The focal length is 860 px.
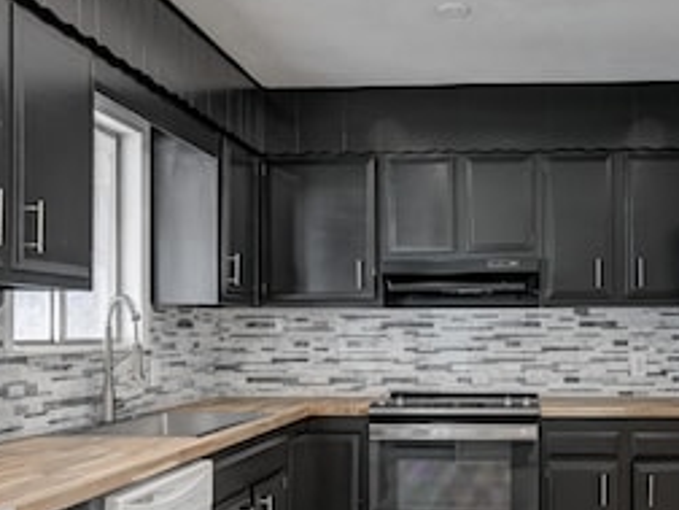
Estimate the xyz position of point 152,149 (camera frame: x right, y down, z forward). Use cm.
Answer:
(-81, -45, 416)

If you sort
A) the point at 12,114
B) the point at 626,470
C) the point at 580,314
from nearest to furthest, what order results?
the point at 12,114, the point at 626,470, the point at 580,314

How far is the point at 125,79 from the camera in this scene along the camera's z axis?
126 inches

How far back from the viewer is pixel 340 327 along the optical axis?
486 centimetres

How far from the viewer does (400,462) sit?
4.02 meters

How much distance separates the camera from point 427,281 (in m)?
4.49

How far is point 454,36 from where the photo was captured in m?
3.76

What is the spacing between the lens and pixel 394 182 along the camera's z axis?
4557 mm

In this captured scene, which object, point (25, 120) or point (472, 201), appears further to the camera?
point (472, 201)

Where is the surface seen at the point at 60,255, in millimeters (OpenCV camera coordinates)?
(-789, 12, 2720)

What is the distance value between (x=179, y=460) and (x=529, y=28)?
2.20 m

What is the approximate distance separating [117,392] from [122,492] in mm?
1402

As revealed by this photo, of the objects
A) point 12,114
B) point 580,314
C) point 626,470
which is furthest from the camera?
point 580,314

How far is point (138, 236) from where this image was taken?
4.06 meters

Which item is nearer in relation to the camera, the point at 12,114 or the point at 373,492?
the point at 12,114

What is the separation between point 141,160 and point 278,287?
0.98 metres

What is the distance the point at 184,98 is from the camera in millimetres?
3636

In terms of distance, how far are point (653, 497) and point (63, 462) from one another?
2.63m

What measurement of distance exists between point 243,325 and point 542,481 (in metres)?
1.93

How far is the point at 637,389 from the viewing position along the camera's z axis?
14.6 ft

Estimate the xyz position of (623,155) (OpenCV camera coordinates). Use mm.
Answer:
(1448, -511, 4280)

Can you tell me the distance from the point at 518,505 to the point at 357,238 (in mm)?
1605

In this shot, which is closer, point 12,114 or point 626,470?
point 12,114
